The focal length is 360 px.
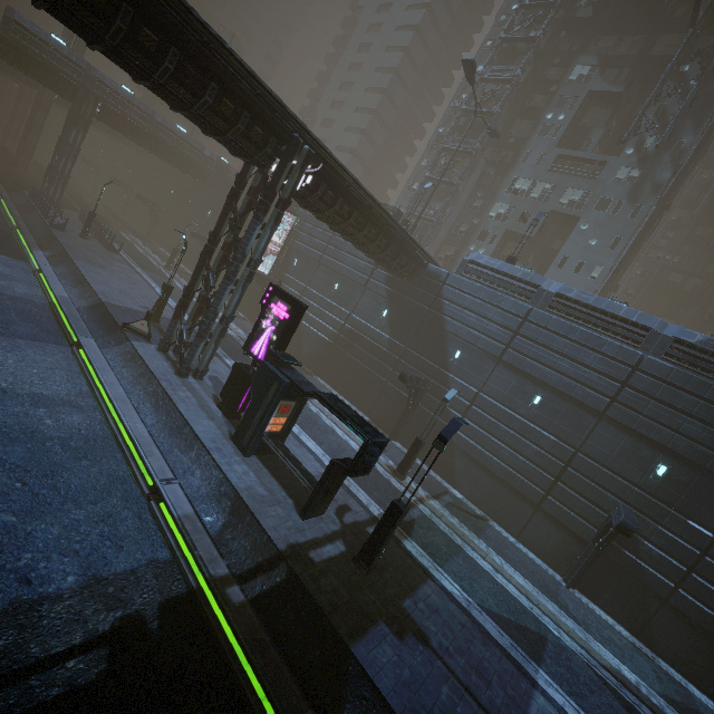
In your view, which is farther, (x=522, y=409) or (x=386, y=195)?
(x=386, y=195)

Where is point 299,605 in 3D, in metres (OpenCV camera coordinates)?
(-1.52, 6.55, 9.42)

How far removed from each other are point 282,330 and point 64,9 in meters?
10.8

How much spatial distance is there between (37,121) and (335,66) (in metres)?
43.9

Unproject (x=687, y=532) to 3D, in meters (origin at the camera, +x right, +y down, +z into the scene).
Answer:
(14.90, 7.91, 16.08)

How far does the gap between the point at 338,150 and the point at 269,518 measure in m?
56.5

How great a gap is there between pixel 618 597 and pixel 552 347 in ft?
41.3

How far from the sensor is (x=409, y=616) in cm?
1056

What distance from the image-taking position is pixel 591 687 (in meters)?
11.8

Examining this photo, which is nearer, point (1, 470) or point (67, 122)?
point (1, 470)

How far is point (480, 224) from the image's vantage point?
39.2m

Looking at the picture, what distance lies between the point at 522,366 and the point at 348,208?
13467 mm

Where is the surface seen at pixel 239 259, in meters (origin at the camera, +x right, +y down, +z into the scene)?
(-5.27, -4.37, 15.98)

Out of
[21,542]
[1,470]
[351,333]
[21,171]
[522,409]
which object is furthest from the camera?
[21,171]

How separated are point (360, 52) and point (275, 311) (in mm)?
59411

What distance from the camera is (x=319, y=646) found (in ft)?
28.8

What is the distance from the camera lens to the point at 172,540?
9.87 m

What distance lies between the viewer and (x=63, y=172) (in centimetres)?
3816

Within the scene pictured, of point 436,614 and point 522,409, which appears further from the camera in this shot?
point 522,409

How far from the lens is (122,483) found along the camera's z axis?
36.1ft

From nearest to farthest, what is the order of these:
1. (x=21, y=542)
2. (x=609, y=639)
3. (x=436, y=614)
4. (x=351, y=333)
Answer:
(x=21, y=542)
(x=436, y=614)
(x=609, y=639)
(x=351, y=333)

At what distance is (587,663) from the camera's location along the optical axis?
42.3 ft

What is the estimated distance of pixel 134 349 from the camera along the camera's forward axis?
57.1 feet
